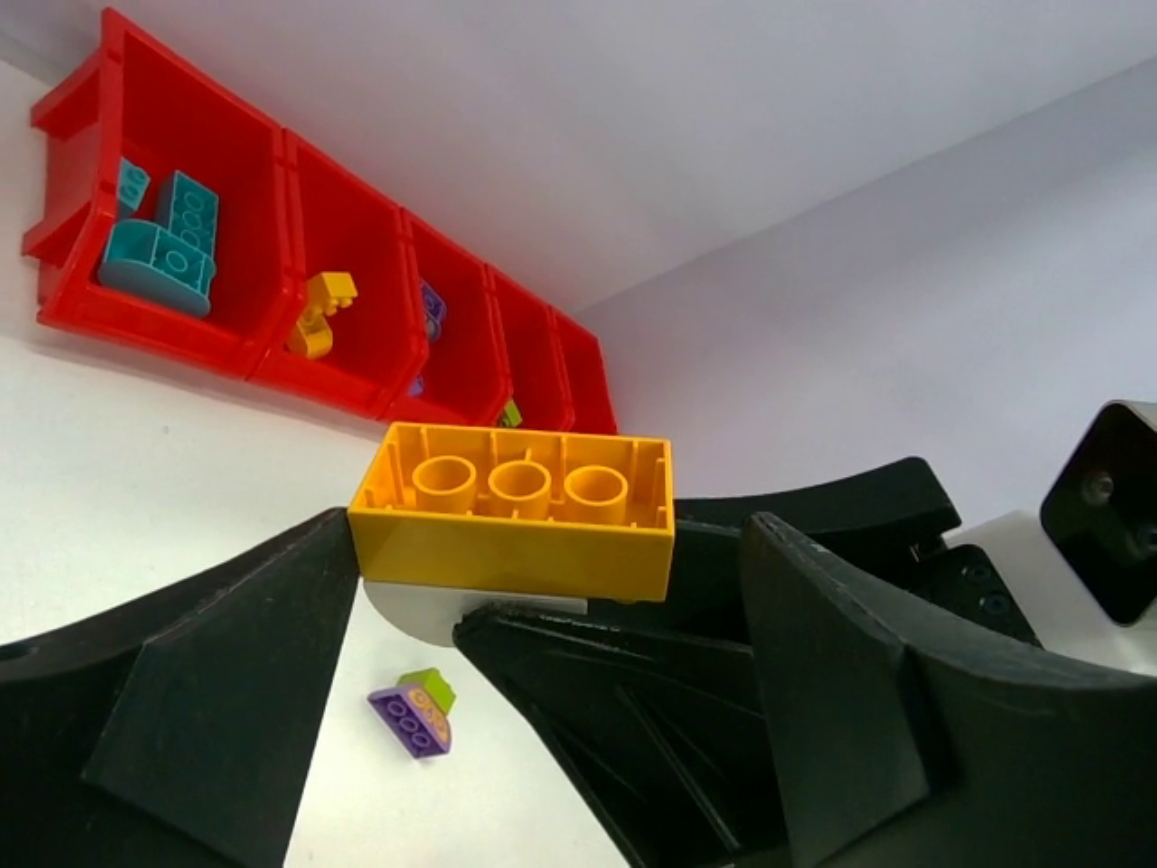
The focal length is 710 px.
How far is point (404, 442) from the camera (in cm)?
15.1
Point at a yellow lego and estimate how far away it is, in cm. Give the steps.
Pixel: (516, 507)
Edge pixels: (353, 499), (673, 522)
Apparent size = sqrt((673 - 353)**2 + (522 - 499)**2) = 321 px
Real size ~ 6.3 cm
Depth = focal length * real size / apparent size = 710 * 6.3 / 321 = 13.9 cm
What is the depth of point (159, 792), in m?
0.079
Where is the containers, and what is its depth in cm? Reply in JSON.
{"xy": [109, 335], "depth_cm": 38.1}
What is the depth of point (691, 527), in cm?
17.5
